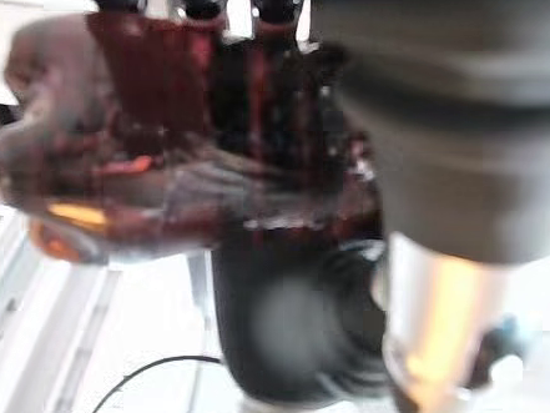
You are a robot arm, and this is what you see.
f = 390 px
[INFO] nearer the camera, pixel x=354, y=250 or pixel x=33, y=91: Pixel x=33, y=91.
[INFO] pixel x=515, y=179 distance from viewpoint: 6.0cm.
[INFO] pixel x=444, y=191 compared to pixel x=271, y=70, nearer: Pixel x=444, y=191.
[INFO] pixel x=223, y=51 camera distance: 9.7cm.
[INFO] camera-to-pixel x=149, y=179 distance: 9.3cm.
